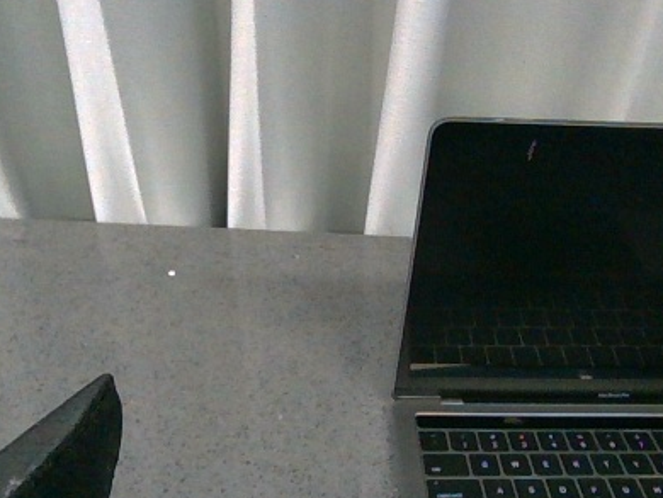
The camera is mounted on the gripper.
Is a laptop visible? (yes/no)
Answer: yes
Find the distance between pixel (568, 43) and the camera.
Answer: 577 mm
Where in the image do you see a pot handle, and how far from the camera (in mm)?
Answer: I can't see the pot handle here.
